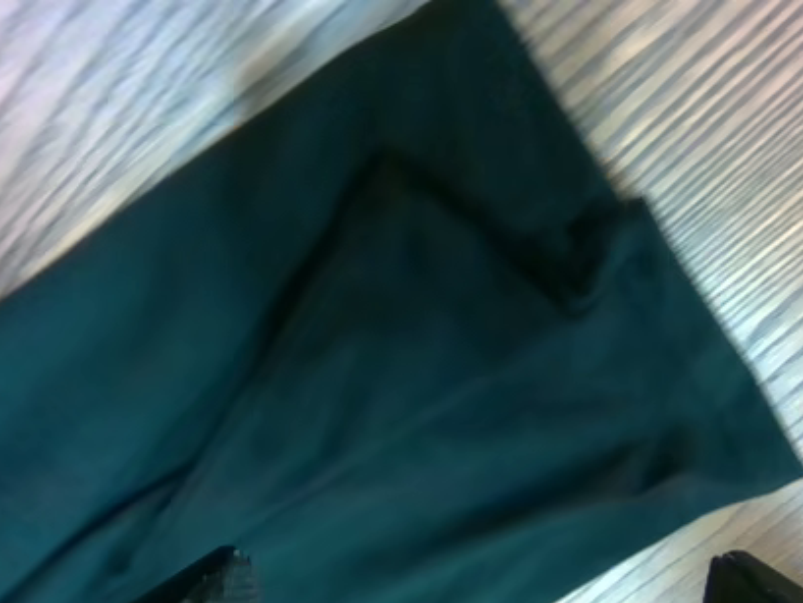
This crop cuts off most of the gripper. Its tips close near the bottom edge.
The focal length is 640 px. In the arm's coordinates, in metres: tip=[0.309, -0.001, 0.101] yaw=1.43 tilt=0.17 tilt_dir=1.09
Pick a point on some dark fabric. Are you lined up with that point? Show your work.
Dark fabric: at (370, 366)
Spot straight below the gripper: (423, 304)
Error right in the image ~ -0.017 m
Error up in the image ~ -0.020 m
Image right, in the arm's axes = (cos(yaw), sin(yaw)) = (cos(1.43), sin(1.43)) = (0.140, 0.990)
Image up, in the arm's axes = (-sin(yaw), cos(yaw)) = (-0.990, 0.140)
Move = error right * image right + error up * image up = -0.017 * (0.140, 0.990) + (-0.020) * (-0.990, 0.140) = (0.017, -0.020) m
Target = tip + move = (0.309, -0.001) + (0.017, -0.020) = (0.326, -0.021) m
Length of the move = sqrt(0.017**2 + (-0.020)**2) = 0.026 m
Lined up (within 0.02 m)? 0.026 >= 0.02, so no
